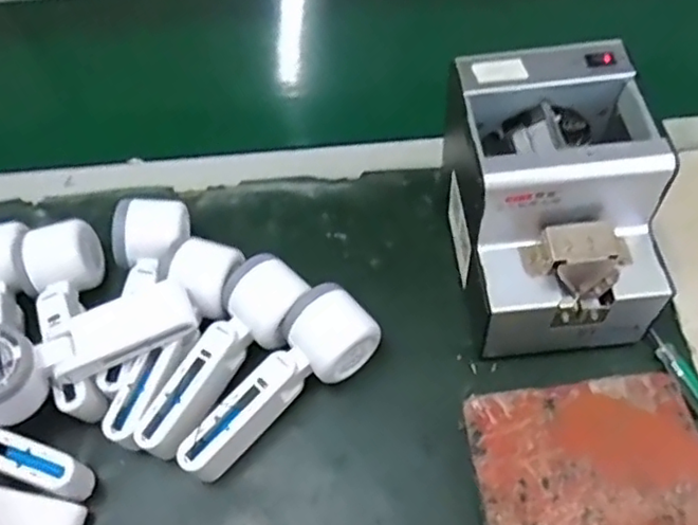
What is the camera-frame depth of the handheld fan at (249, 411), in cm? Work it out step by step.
Edges: (190, 472), (358, 303)
Actual size parallel to the image plane ≈ 17.8 cm
Size in the image = √((358 - 190)² + (472 - 303)²) = 238 px
Focal length ≈ 650 px
Distance = focal length × actual size / size in the image = 650 × 17.8 / 238 = 48.6 cm
